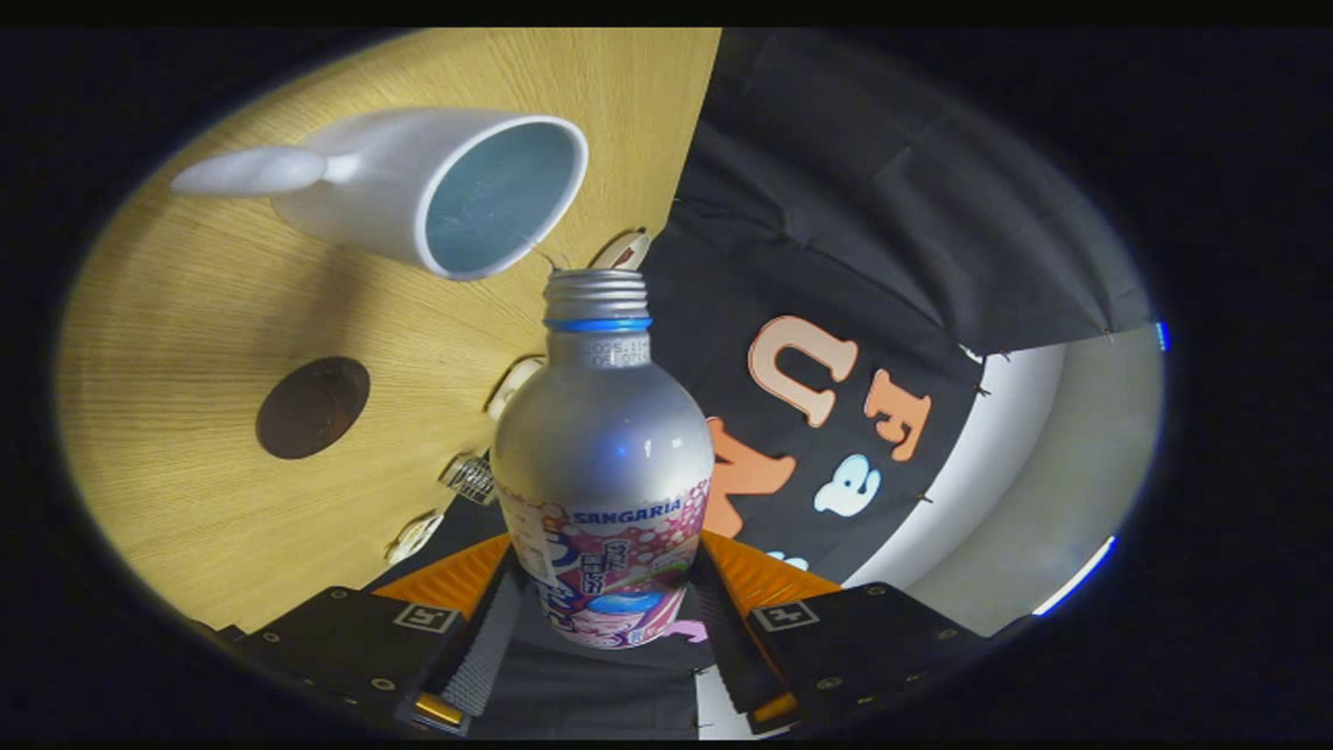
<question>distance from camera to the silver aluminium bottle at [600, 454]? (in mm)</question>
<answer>It's roughly 86 millimetres from the lens.</answer>
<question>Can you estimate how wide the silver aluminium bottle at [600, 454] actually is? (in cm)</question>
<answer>Something like 5.3 centimetres.</answer>
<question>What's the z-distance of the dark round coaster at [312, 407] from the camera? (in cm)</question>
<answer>Roughly 24.8 centimetres from the viewpoint.</answer>
